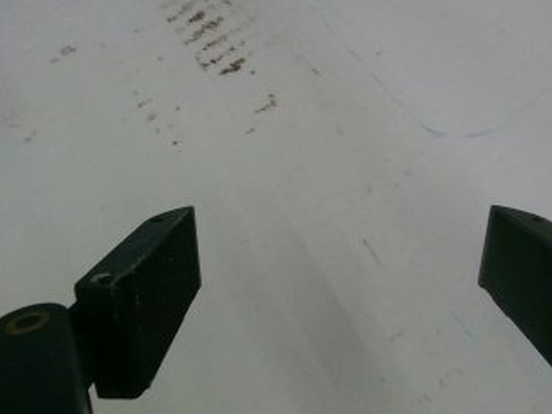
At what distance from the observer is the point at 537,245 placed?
7.6cm

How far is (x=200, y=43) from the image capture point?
22.6cm

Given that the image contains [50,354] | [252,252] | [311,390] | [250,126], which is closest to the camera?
[50,354]

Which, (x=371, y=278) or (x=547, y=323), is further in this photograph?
(x=371, y=278)

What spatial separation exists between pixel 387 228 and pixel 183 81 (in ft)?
0.46

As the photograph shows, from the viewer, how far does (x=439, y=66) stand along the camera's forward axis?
8.03 inches

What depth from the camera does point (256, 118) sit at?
20.6 cm

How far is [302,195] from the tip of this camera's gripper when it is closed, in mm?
79

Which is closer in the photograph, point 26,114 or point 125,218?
point 125,218

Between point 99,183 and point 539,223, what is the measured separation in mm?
196

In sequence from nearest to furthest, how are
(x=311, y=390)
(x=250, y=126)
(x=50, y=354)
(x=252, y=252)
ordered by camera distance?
1. (x=50, y=354)
2. (x=311, y=390)
3. (x=252, y=252)
4. (x=250, y=126)

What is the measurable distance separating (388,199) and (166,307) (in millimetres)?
132

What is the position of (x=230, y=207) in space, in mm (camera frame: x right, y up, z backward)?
(-23, 0, -191)

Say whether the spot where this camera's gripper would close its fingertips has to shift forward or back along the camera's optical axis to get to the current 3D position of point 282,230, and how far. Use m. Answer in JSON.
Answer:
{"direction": "forward", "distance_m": 0.073}

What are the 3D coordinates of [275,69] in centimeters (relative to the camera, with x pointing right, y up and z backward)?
(0.0, 7.8, -21.5)

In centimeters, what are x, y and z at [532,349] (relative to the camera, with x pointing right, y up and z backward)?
(11.2, -6.2, -15.5)

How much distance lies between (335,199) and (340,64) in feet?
0.27

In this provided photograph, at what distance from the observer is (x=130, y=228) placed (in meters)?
0.19

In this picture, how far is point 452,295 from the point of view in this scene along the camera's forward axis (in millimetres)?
166

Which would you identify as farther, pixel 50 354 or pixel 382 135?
pixel 382 135

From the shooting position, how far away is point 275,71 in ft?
0.70

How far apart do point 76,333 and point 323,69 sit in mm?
186

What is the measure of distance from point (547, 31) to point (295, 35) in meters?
0.15

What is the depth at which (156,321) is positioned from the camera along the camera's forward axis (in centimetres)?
7.6

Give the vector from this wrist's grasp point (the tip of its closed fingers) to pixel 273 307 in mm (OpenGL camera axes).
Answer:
(-18, -40, -62)

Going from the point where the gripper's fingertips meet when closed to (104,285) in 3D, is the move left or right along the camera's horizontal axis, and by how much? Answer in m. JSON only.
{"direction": "left", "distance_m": 0.047}

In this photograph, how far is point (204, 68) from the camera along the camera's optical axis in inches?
8.65
